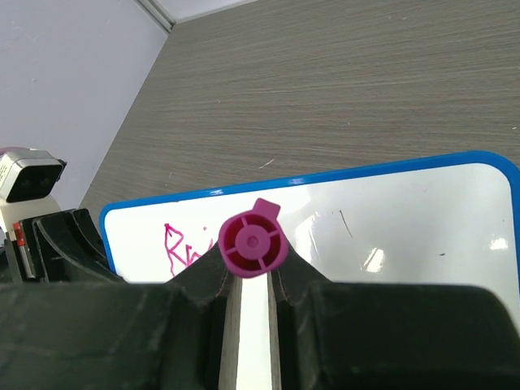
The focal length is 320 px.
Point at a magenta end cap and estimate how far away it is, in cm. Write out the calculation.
Pixel: (253, 245)
Endpoints: (220, 249), (281, 229)
Apparent span = sqrt((281 - 220)**2 + (249 - 229)**2) = 64 px
Real span ~ 1.7 cm
Distance from the camera = focal length * real span / apparent span = 320 * 1.7 / 64 = 8.5 cm
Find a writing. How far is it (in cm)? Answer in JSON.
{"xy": [174, 237], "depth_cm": 24.2}
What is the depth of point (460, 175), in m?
0.158
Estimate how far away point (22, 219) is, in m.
0.263
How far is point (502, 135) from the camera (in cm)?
27.3
